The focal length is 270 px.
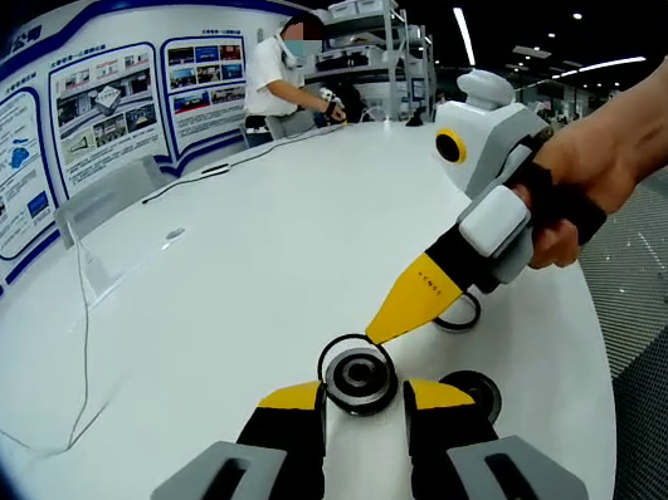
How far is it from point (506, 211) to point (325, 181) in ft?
1.494

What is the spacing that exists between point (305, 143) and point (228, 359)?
997 millimetres

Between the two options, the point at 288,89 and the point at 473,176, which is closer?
the point at 473,176

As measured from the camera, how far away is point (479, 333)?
0.567 feet

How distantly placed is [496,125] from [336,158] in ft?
1.983

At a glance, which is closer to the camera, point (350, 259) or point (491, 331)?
point (491, 331)

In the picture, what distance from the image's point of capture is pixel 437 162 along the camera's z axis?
577mm

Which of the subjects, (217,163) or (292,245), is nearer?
(292,245)

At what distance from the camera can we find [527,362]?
0.458 feet

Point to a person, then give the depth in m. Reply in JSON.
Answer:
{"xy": [284, 69], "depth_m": 1.272}

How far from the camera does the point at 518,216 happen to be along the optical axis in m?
0.097

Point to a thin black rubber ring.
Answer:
(331, 346)

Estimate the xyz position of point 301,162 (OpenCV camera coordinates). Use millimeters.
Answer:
(-95, -244, 718)

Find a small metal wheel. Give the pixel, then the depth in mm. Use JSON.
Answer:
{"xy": [357, 378], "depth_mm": 141}

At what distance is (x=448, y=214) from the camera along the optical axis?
1.128 feet

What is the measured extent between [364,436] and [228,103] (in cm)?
275.9

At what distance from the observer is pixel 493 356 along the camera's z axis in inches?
6.02

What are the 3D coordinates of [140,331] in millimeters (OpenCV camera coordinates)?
(-211, 83, 222)

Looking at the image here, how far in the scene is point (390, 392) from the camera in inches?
5.39

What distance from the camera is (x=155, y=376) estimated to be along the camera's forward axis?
17.3cm
